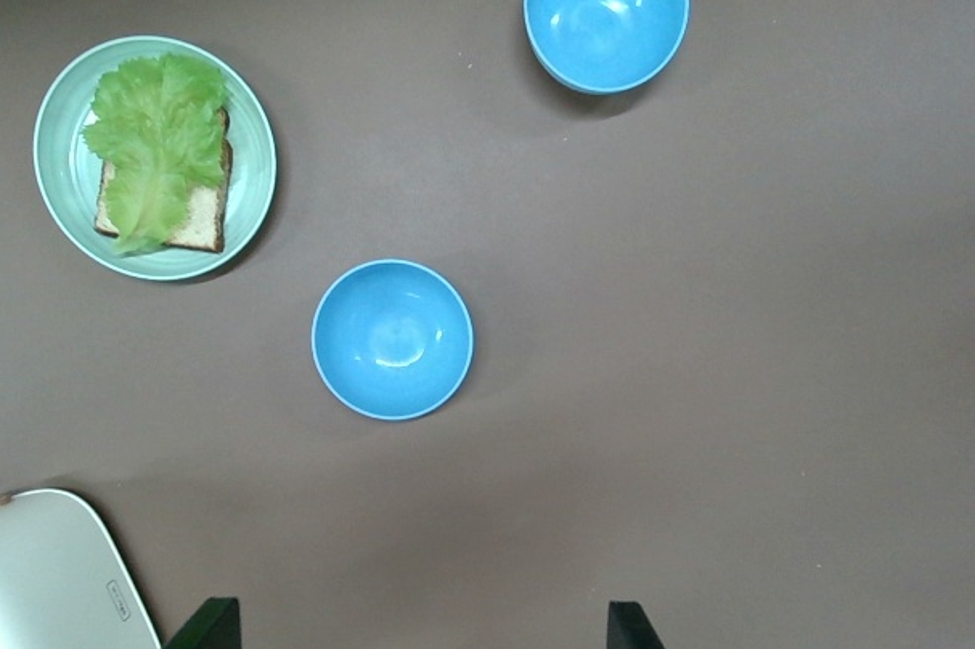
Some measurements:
Please give the horizontal and the vertical move that line up the jaws with the blue bowl @ (391, 331). Measure in millimeters. Count right and up as positive.
=> -58, 70
how far till the fingertips are even with the blue bowl @ (391, 331)
Measure in millimeters.
=> 404
